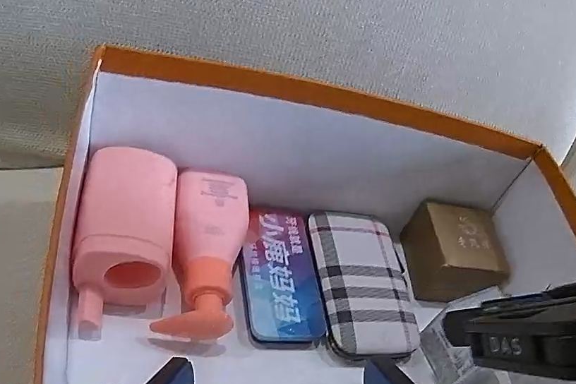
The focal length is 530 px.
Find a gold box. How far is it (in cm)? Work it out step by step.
Position in the image: (459, 241)
Opposite edges: (438, 201), (466, 295)
Size in pixels = √((466 - 438)² + (295 - 201)²) = 98 px
True size ≈ 6.5 cm
Distance = focal length · true size / size in pixels = 530 · 6.5 / 98 = 35.2 cm
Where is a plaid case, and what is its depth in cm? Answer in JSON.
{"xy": [363, 283], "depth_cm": 31.0}
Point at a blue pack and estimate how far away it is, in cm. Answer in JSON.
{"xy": [279, 283], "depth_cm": 30.2}
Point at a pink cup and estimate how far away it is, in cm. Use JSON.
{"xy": [125, 231], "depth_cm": 24.4}
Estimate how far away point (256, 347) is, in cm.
28.4
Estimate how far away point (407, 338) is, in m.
0.303
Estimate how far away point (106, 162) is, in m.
0.261
